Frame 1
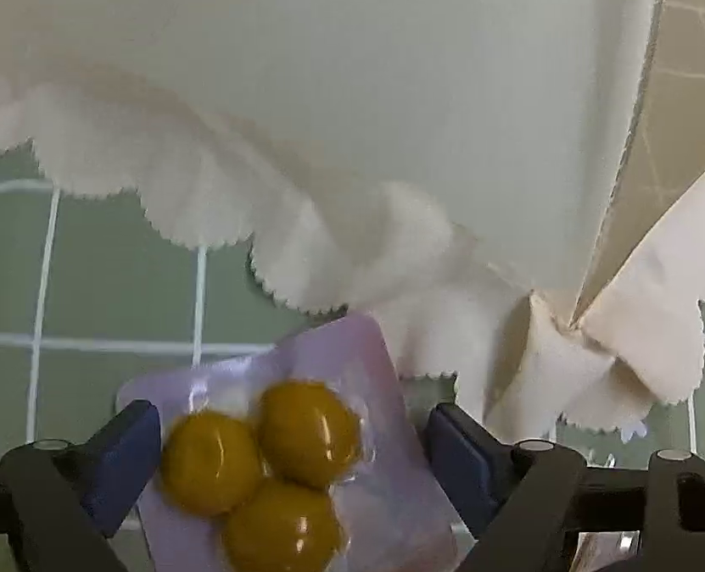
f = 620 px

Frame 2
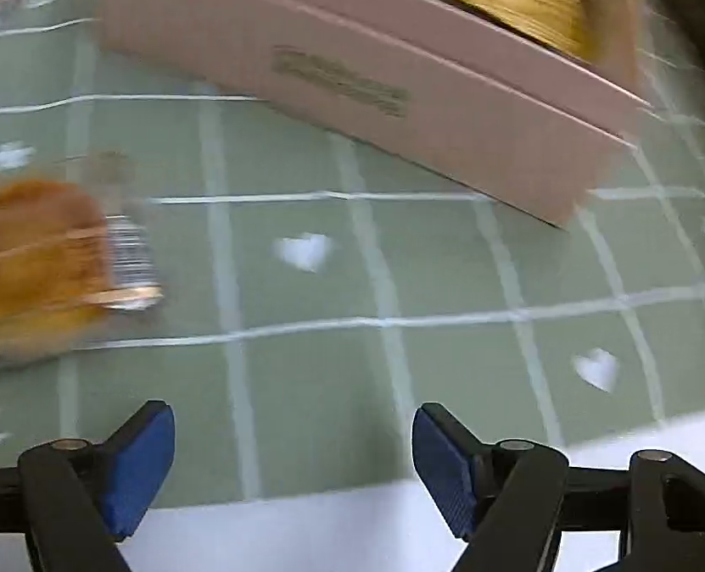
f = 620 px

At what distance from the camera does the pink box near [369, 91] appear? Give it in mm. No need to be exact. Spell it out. Two hundred nine millimetres
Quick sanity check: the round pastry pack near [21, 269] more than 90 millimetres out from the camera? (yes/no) Yes
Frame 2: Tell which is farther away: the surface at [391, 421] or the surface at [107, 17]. The surface at [107, 17]
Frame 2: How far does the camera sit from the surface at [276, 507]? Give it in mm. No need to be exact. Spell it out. One hundred fifty-eight millimetres
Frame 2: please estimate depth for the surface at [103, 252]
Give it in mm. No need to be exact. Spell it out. One hundred sixty-five millimetres
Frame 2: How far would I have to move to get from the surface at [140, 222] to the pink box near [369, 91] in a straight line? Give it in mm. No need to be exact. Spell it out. Eighty-eight millimetres
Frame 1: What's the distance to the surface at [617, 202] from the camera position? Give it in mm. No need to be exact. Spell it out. One hundred forty-one millimetres
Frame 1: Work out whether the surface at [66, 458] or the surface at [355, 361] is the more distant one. The surface at [355, 361]
